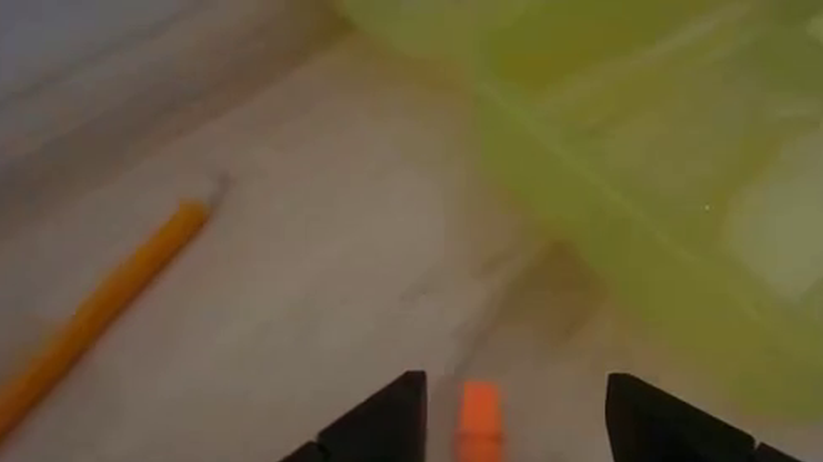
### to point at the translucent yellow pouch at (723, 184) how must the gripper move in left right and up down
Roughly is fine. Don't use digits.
Seventy-two millimetres right, thirty-two millimetres up

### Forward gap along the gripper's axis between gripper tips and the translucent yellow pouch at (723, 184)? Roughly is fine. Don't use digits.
Eighty-six millimetres

